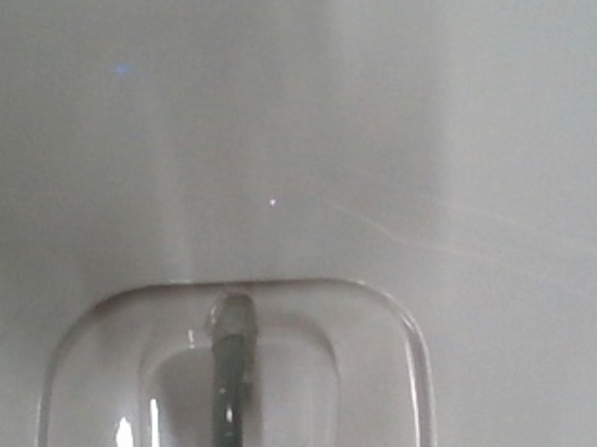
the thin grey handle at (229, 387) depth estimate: 14 centimetres
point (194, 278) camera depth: 15 centimetres
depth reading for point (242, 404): 14 centimetres
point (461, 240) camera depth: 15 centimetres
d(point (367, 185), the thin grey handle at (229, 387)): 5 centimetres
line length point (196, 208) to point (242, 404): 4 centimetres
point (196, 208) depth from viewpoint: 15 centimetres
